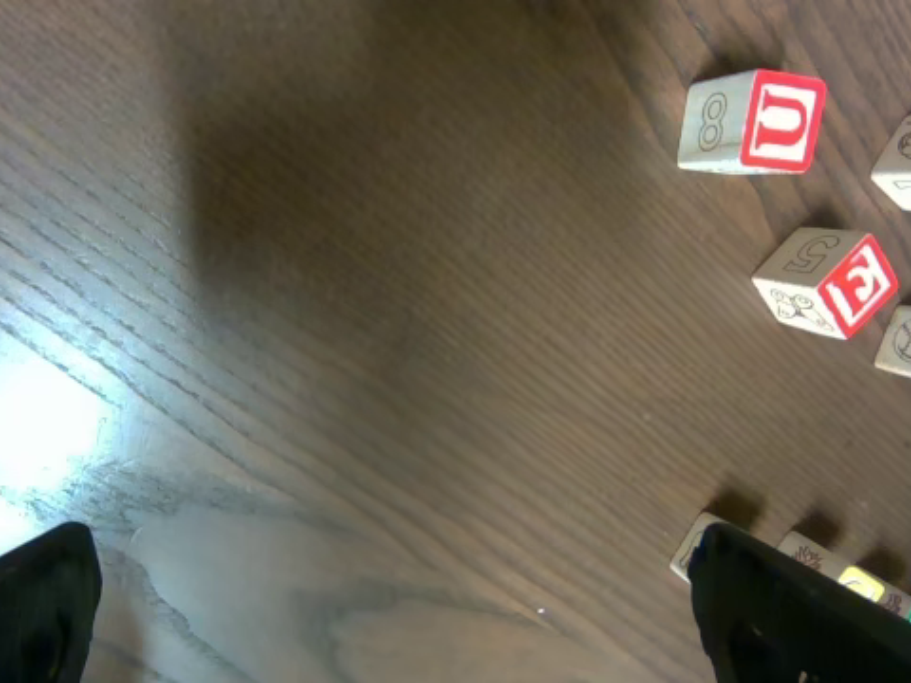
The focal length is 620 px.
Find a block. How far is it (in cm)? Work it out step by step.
Pixel: (754, 110)
Edge pixels: (748, 173), (756, 70)
Size in the image = √((756 - 748)² + (173 - 70)²) = 103 px
Actual size ≈ 3.2 cm
Distance from the camera = focal length × actual size / size in the image = 620 × 3.2 / 103 = 19.3 cm
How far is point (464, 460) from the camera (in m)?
0.23
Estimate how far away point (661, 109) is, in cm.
22.3
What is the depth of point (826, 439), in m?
0.28
